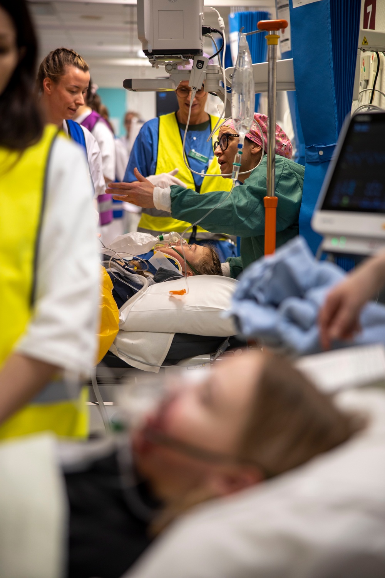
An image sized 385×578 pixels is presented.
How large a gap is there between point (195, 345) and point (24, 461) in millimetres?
1434

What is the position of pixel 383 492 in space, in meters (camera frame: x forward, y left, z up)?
(0.77, -0.28, -0.29)

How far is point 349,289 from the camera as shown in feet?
3.12

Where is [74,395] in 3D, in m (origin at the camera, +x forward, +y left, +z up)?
(1.04, 0.23, -0.21)

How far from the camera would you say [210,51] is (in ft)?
27.1

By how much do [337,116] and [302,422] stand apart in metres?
1.76

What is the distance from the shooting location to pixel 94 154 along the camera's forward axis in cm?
355

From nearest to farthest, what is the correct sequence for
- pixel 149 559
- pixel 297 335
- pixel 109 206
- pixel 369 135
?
1. pixel 149 559
2. pixel 297 335
3. pixel 369 135
4. pixel 109 206

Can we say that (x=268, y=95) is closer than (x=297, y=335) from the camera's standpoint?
No

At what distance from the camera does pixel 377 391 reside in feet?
3.26

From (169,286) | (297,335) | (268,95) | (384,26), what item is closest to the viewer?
(297,335)

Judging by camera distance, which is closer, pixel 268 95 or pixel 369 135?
pixel 369 135

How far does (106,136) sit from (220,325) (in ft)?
12.0

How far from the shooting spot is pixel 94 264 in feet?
3.28

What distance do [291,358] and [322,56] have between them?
1.64 meters

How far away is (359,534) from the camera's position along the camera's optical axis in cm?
74

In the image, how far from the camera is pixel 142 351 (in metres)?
2.26

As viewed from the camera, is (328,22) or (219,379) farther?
(328,22)

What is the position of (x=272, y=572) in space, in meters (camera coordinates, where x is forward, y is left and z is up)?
(0.72, -0.11, -0.38)

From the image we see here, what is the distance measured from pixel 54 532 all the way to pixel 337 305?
61cm

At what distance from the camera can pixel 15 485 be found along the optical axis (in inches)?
33.2

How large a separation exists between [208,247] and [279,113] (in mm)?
4626

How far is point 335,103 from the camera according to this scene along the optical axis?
2.26 metres
